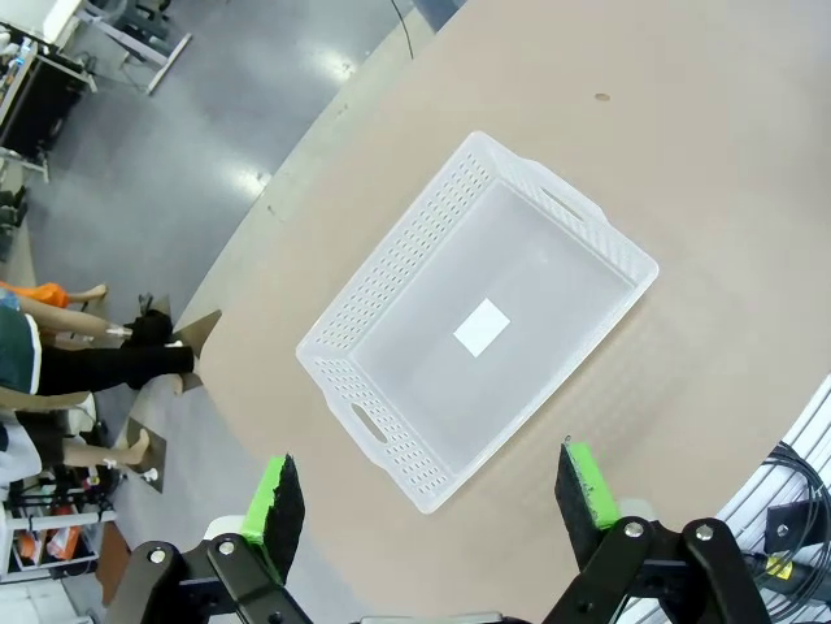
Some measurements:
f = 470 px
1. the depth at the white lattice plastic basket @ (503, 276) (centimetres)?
Approximately 46.5 cm.
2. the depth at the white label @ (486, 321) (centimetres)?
Approximately 46.7 cm.
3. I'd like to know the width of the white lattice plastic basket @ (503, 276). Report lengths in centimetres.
About 29.6 cm across.
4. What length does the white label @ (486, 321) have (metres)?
around 0.050 m
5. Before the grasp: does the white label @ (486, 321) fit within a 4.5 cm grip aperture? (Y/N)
Y.
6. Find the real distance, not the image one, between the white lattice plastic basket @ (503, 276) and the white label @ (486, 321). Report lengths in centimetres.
4.9 cm or so.
